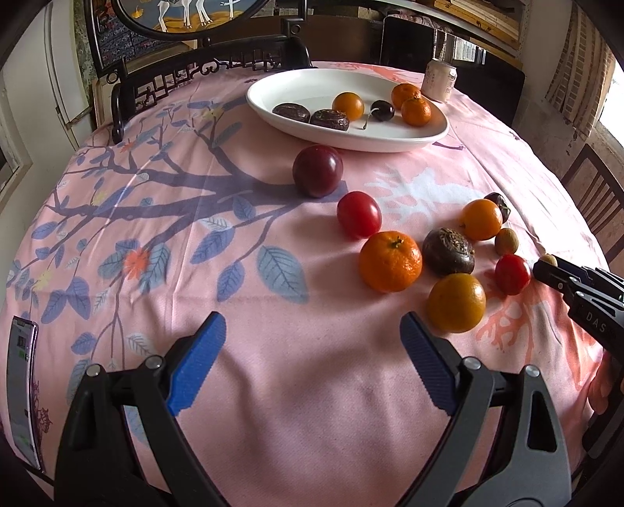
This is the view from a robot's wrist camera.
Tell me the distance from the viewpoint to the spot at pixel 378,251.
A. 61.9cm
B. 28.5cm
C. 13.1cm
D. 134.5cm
C
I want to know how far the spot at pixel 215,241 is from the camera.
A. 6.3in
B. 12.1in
A
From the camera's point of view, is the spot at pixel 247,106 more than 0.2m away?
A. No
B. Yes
B
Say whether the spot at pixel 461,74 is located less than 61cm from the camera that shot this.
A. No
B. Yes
A
